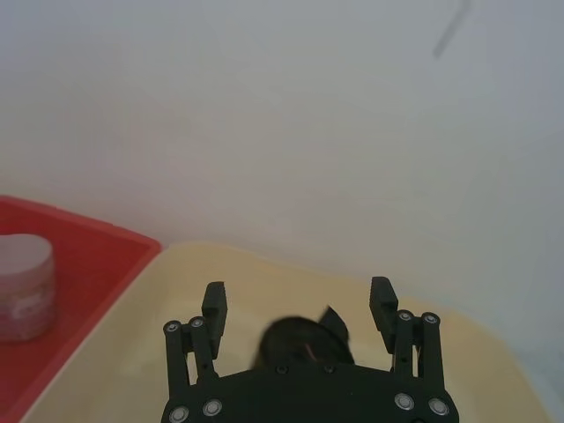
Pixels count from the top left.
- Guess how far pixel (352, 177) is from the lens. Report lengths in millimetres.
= 390
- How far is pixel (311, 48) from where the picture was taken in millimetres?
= 337
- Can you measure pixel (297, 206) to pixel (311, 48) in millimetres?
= 171
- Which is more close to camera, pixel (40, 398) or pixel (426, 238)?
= pixel (40, 398)
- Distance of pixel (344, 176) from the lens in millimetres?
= 391
